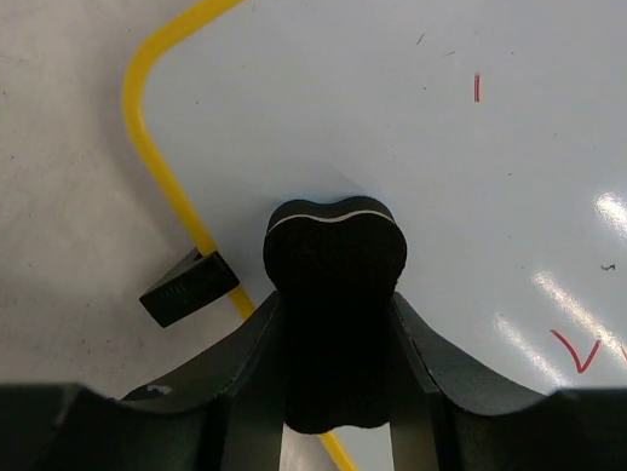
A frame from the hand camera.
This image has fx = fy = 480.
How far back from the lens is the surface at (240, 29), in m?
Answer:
The surface at (240, 29) sits about 0.146 m away.
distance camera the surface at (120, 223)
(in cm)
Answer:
About 16.7 cm.
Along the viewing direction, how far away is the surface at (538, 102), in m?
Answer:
Close to 0.138 m.
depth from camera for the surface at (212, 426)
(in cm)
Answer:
Roughly 6.2 cm from the viewpoint.
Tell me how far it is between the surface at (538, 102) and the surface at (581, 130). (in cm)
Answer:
My estimate is 1.6 cm.
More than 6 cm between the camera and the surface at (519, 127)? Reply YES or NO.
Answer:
YES
